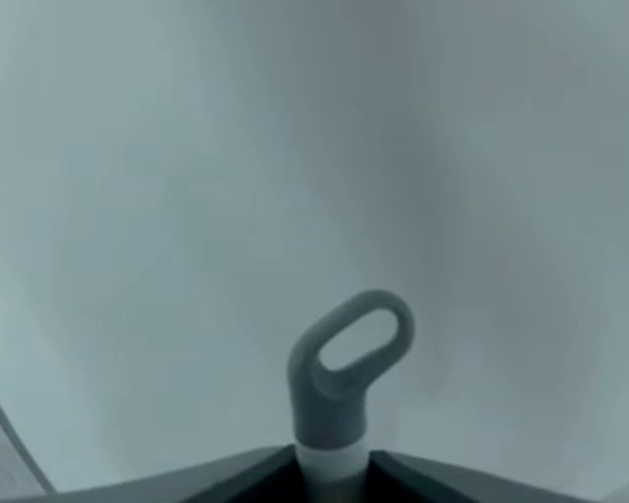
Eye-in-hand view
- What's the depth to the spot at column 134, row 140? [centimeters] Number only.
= 27.4
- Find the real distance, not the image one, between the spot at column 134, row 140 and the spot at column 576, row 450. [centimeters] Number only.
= 69.3
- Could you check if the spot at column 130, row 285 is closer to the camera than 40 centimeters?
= Yes.
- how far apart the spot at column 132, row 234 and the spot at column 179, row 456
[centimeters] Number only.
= 30.6
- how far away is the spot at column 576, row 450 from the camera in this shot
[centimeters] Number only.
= 27.8
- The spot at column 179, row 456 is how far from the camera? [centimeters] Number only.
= 34.1
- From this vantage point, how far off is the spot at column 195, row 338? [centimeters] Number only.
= 30.5
